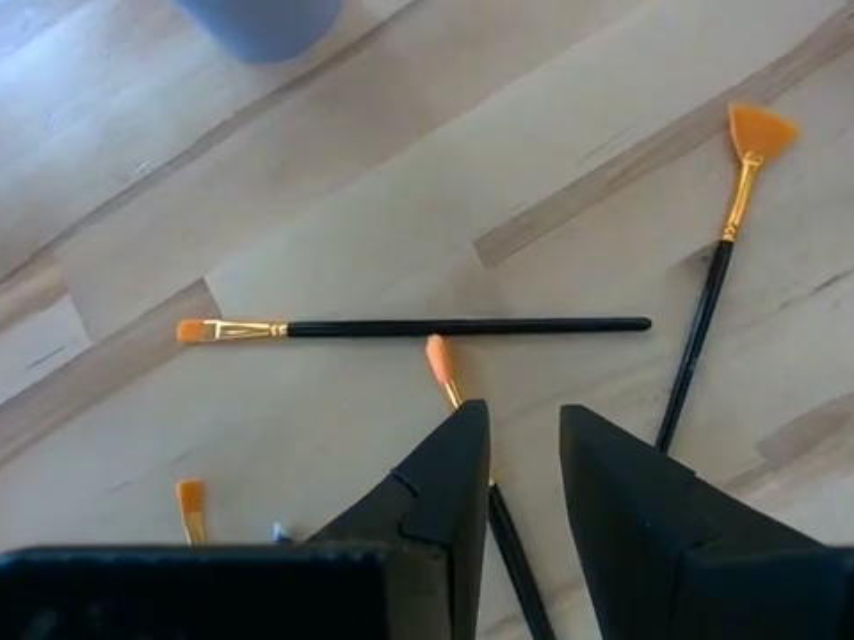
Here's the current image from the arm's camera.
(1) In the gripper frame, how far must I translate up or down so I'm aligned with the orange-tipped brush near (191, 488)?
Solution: Down by 7.5 cm.
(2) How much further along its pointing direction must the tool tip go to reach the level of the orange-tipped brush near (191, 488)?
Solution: Around 8.3 cm.
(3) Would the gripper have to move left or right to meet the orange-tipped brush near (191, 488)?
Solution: Left.
